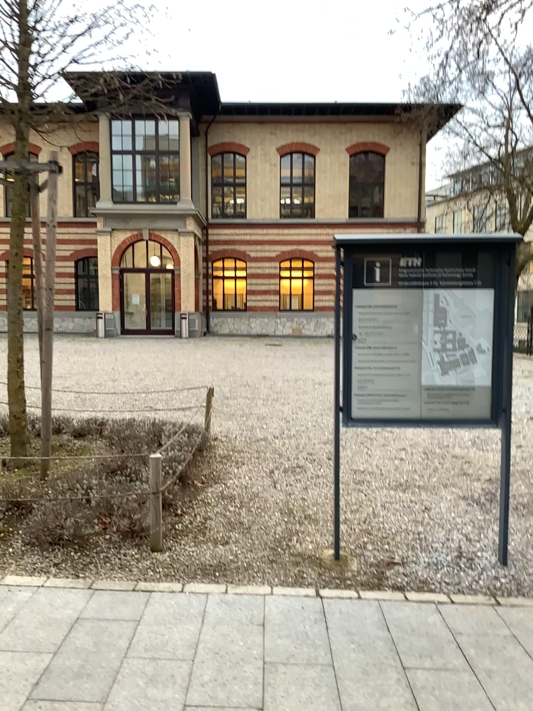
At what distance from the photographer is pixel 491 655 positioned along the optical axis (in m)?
2.63

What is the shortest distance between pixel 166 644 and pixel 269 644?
1.50ft

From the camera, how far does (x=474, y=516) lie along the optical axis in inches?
168

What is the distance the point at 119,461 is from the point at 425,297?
2.79m

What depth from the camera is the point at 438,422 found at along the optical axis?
356 cm

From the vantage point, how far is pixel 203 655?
8.30 ft

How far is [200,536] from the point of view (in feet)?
12.7

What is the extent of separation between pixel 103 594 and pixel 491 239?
9.61ft

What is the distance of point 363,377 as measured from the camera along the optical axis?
3.60 m

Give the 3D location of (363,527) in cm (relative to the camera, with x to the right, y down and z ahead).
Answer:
(69, 126, 412)

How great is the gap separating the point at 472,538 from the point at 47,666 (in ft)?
8.94

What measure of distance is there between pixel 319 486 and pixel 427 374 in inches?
65.4

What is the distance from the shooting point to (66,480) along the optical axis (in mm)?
4344

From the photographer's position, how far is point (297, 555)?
3.65 m

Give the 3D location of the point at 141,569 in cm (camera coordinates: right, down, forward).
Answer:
(-71, 127, 336)

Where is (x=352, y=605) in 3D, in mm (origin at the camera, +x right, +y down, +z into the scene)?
(454, 1341, 3062)

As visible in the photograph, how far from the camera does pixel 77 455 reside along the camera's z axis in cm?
485

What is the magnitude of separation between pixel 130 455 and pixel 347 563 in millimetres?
2177
